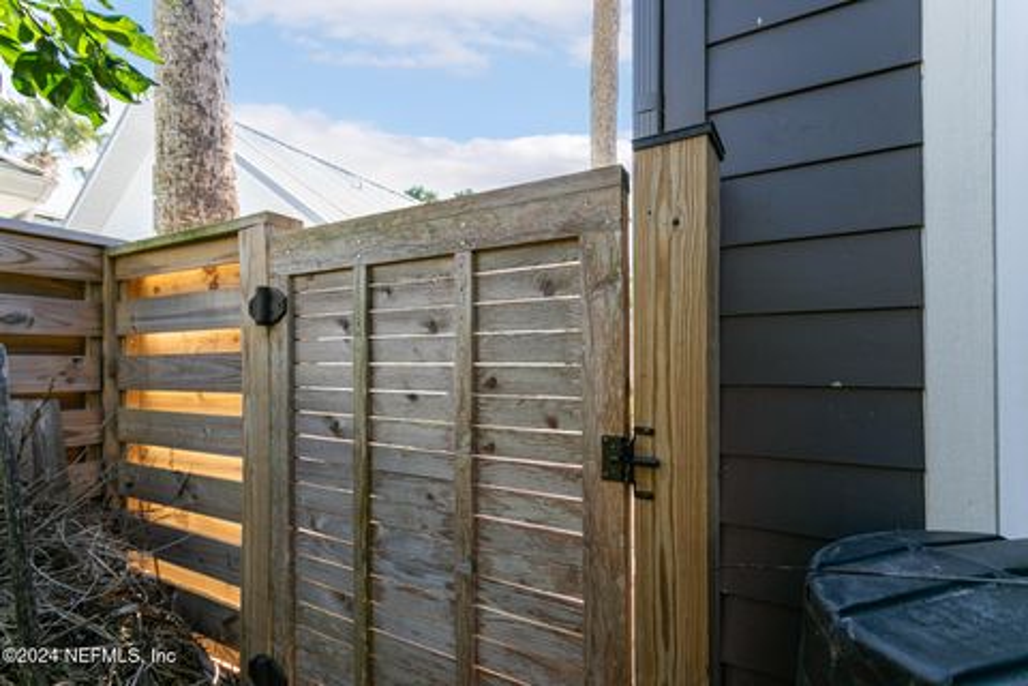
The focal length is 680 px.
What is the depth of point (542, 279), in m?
1.670
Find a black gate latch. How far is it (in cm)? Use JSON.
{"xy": [628, 459], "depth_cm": 151.8}
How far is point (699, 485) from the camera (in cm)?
142.9
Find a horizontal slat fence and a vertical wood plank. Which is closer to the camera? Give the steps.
Horizontal slat fence: pixel (183, 412), depth ≈ 249.7 cm
Vertical wood plank: pixel (255, 453), depth ≈ 221.6 cm
Compare the depths: 221.6 < 249.7
Answer: vertical wood plank
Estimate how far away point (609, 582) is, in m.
1.545
